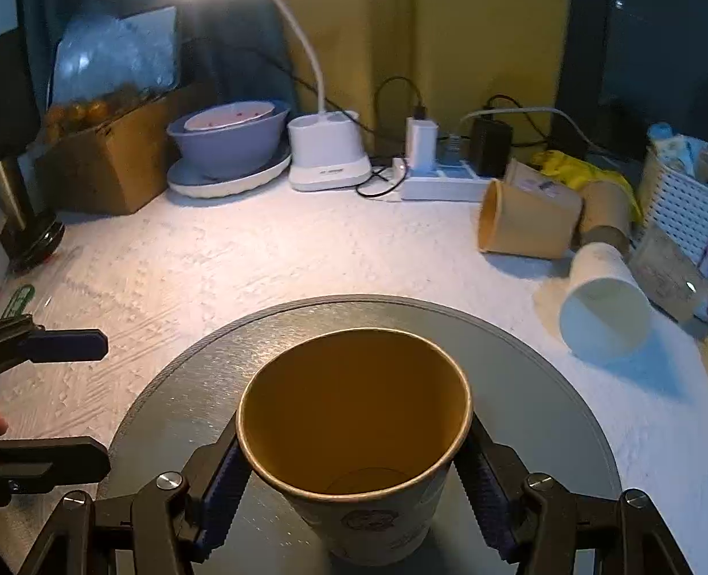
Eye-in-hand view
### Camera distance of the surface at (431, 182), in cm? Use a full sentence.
The range from the camera to the surface at (431, 182) is 38 cm.

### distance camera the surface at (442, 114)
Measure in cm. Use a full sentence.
The surface at (442, 114) appears at a camera distance of 39 cm.

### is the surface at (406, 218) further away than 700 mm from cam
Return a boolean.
False

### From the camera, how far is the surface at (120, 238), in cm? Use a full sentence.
The surface at (120, 238) has a depth from the camera of 35 cm.

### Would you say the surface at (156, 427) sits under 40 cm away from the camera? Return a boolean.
True

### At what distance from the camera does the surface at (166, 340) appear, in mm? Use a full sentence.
Measured from the camera, the surface at (166, 340) is 240 mm away.

